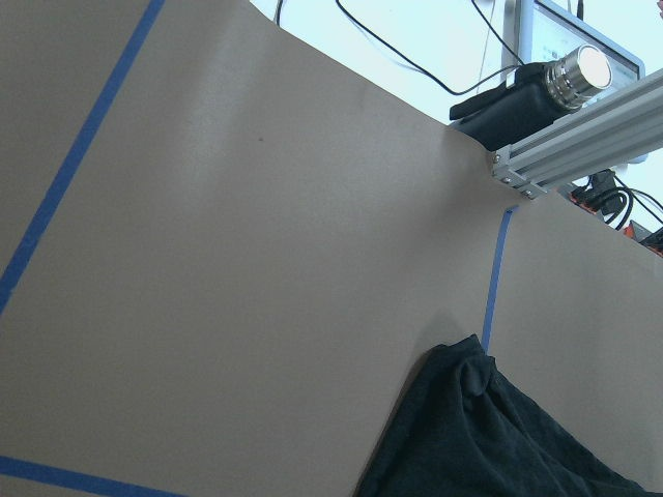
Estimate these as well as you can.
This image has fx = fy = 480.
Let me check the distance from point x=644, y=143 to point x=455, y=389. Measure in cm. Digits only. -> 27.3
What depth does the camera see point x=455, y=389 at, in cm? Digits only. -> 42.9
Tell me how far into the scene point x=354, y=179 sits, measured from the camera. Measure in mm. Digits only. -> 453
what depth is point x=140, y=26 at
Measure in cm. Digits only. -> 39.0
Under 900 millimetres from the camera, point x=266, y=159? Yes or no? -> yes
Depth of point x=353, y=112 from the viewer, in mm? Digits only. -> 469
